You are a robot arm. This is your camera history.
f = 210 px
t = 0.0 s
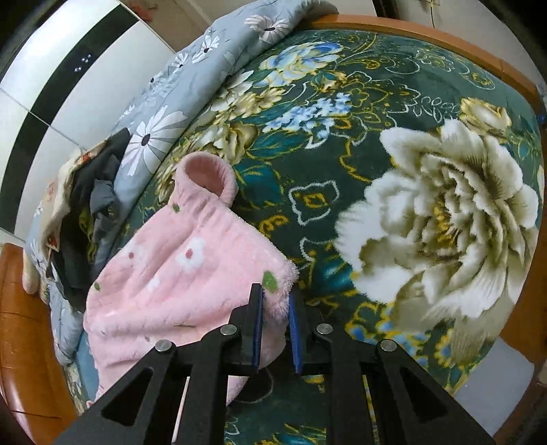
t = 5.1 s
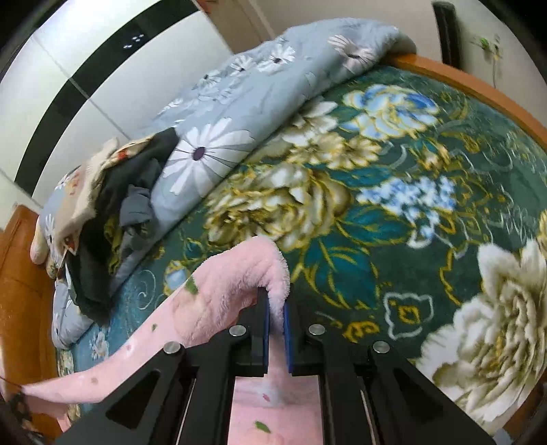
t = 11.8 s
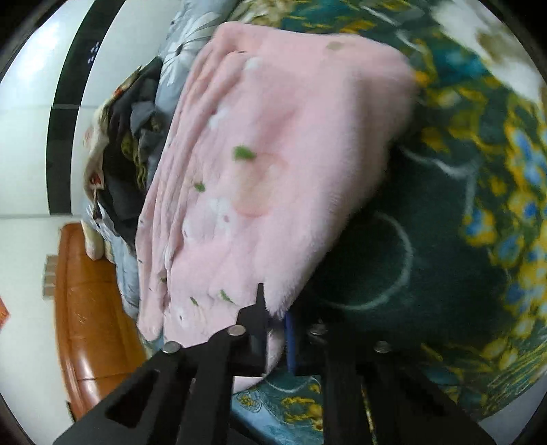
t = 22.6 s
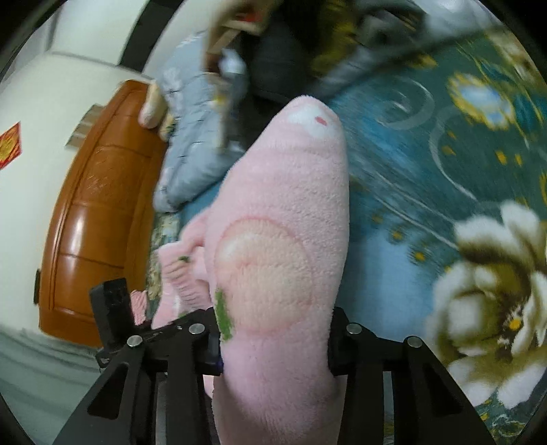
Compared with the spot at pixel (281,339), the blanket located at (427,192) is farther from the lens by 2.6in.
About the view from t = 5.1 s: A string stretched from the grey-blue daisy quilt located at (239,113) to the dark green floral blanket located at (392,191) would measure 12.1in.
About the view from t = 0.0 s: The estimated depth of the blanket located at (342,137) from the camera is 8.2in.
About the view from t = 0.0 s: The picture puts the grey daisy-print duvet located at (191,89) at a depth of 13.8in.
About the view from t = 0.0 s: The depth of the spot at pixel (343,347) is 2.6in.
